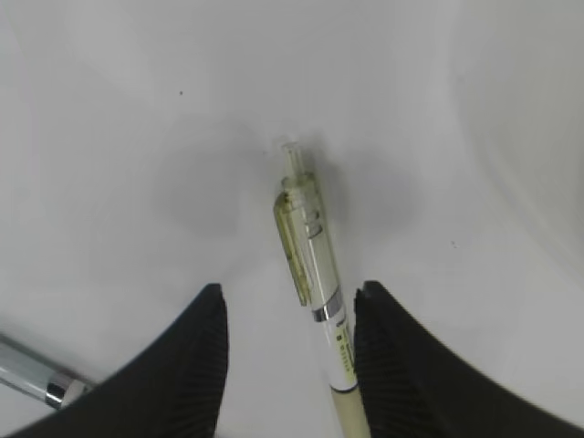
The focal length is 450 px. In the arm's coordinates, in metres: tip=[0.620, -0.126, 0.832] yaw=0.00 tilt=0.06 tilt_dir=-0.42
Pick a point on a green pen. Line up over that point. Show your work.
Green pen: at (312, 251)
Going straight down, the gripper lands at: (283, 241)
Offset right in the picture ≈ 0.010 m
Offset up in the picture ≈ -0.003 m
Picture right, in the arm's axes = (cos(yaw), sin(yaw)) = (cos(0.00), sin(0.00)) = (1.000, 0.000)
Picture up, in the arm's axes = (-sin(yaw), cos(yaw)) = (0.000, 1.000)
Move = offset right × picture right + offset up × picture up = 0.010 × (1.000, 0.000) + (-0.003) × (0.000, 1.000) = (0.010, -0.003) m
Goal = tip + move = (0.620, -0.126) + (0.010, -0.003) = (0.630, -0.129) m
Length of the move = √(0.010² + (-0.003)²) = 0.010 m
Lined up before the move (within 0.02 m)? 0.010 < 0.02, so yes
